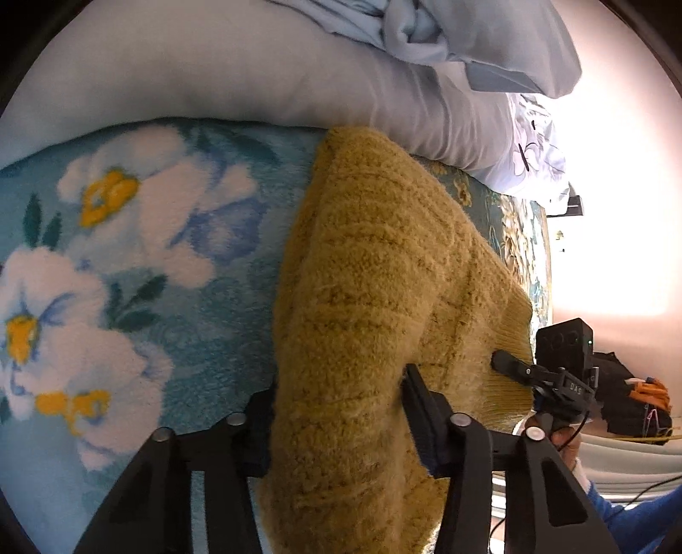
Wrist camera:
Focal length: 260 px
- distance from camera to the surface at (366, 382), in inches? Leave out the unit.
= 3.4
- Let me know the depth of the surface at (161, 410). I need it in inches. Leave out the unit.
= 3.5
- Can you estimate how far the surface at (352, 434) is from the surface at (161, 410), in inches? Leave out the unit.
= 3.3
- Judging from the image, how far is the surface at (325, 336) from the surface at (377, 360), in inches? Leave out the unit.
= 0.8
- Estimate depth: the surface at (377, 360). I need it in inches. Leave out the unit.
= 3.6
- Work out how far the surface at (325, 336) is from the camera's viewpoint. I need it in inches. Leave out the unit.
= 3.5
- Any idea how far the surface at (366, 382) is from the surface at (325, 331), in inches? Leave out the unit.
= 0.9
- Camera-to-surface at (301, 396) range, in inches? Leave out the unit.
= 3.2
